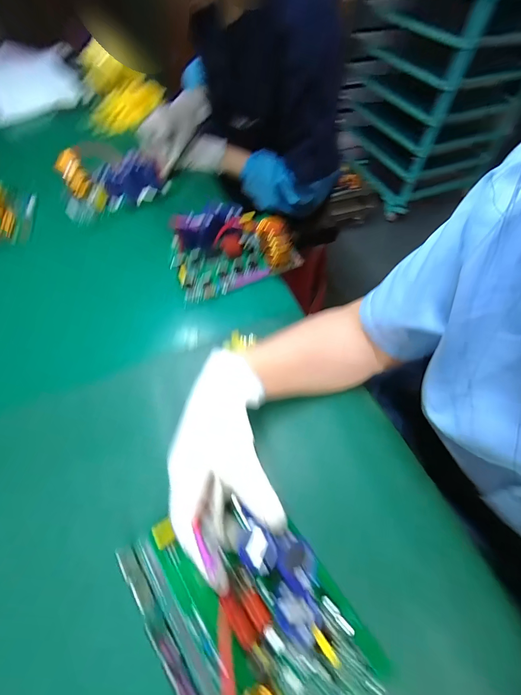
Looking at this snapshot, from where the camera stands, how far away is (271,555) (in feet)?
0.76

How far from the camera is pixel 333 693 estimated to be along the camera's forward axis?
225 millimetres

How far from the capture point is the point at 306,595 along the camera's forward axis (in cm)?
21.8

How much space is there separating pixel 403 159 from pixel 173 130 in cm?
129.4

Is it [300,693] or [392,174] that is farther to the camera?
[392,174]

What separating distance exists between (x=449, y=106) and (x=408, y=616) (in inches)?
67.26

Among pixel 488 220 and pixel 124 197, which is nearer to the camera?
pixel 488 220

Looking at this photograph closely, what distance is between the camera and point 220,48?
478mm

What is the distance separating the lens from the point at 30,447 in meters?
0.48

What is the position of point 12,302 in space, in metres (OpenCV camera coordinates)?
(-0.415, -0.076, 0.505)

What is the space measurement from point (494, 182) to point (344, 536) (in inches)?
12.81

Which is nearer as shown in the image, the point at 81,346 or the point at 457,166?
the point at 81,346

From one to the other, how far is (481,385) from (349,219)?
4.684ft

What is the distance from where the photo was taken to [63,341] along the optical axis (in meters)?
0.54

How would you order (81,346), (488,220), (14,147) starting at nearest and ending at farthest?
(488,220), (81,346), (14,147)

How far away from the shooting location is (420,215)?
1.60 metres

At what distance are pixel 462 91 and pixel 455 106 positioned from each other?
5.0cm

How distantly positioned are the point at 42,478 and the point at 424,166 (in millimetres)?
1828

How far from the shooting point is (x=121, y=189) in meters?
0.56

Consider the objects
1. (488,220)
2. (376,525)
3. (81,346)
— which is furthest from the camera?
(81,346)

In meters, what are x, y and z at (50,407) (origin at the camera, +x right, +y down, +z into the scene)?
(-0.359, 0.103, 0.516)

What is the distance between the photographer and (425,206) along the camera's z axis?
1.60 metres

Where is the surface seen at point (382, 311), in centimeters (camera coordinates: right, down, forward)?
(12.2, -3.6, 30.3)
